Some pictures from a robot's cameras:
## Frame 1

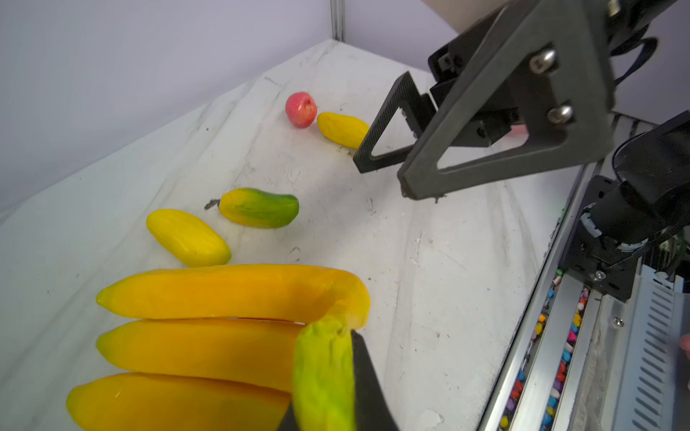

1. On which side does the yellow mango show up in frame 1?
left
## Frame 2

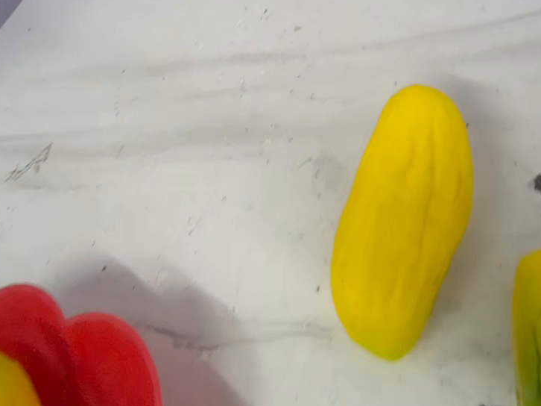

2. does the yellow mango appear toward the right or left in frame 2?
right
